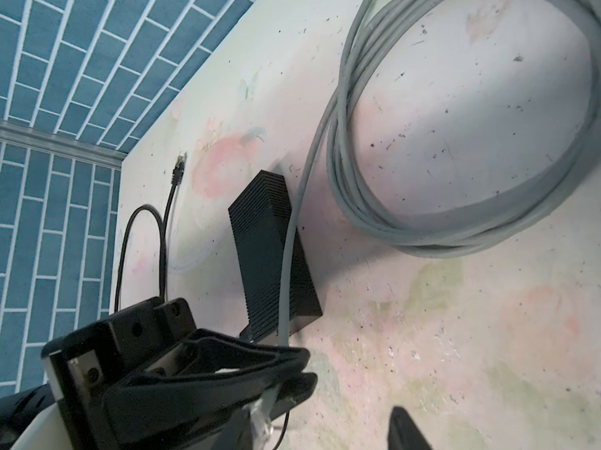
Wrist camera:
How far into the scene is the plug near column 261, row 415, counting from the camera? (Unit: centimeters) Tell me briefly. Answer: The plug near column 261, row 415 lies at roughly 13.3 cm from the camera.
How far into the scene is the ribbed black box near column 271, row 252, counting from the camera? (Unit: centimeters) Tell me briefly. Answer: The ribbed black box near column 271, row 252 lies at roughly 30.8 cm from the camera.
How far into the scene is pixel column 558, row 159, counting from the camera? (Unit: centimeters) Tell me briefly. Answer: Pixel column 558, row 159 lies at roughly 17.8 cm from the camera.
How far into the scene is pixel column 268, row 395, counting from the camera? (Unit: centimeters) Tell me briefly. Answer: Pixel column 268, row 395 lies at roughly 13.6 cm from the camera.
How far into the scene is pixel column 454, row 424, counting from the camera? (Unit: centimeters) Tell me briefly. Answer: Pixel column 454, row 424 lies at roughly 19.8 cm from the camera.
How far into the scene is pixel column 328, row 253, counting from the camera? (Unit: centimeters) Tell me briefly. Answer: Pixel column 328, row 253 lies at roughly 29.3 cm from the camera.
